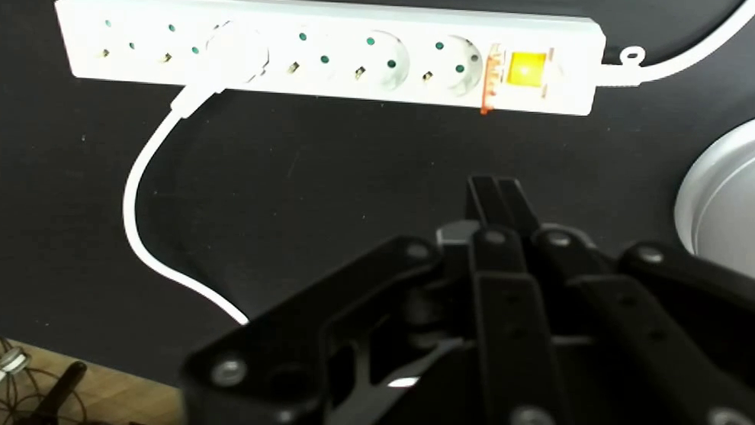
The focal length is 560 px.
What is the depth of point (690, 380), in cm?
7.6
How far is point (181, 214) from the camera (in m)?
0.45
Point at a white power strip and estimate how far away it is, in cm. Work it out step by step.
Pixel: (505, 61)
Edges: (63, 35), (597, 68)
Apparent size = sqrt((597 - 63)^2 + (68 - 35)^2) = 535 px
Real size: about 32.4 cm
Depth = focal length * real size / apparent size = 560 * 32.4 / 535 = 33.9 cm
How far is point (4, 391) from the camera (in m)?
1.73
